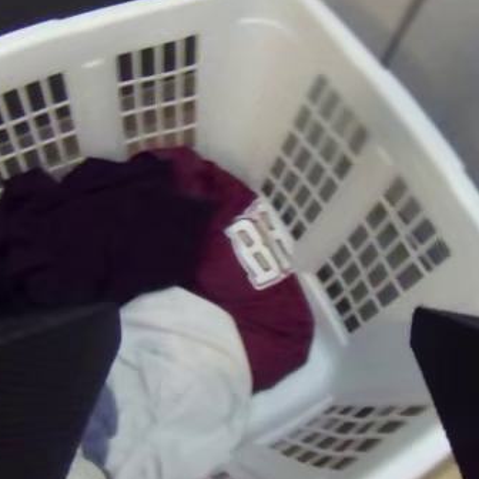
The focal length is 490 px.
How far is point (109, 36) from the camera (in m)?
0.384
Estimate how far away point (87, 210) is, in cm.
44.0
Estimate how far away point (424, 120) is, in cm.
36.9
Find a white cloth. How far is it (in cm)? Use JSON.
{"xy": [181, 368], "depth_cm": 44.7}
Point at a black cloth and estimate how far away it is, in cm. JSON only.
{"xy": [86, 240], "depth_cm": 43.2}
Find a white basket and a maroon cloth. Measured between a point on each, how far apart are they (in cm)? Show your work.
White basket: at (224, 69), depth ≈ 48.2 cm
Maroon cloth: at (271, 312), depth ≈ 52.3 cm
Offset in the image plane ≈ 25.9 cm
Depth offset = 52.3 - 48.2 = 4.1 cm
Straight-line distance = √(offset in the image plane² + depth offset²) = √(25.9² + 4.1²) = 26.2 cm
